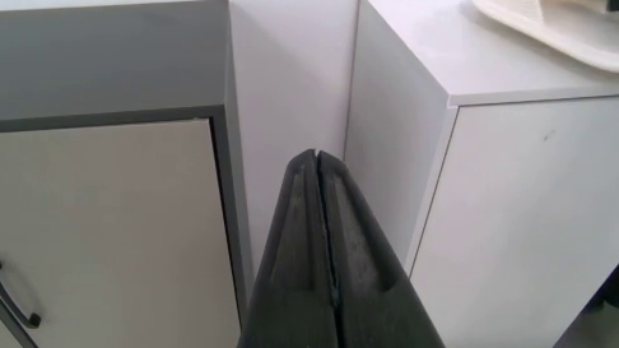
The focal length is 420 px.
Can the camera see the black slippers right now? no
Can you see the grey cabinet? yes
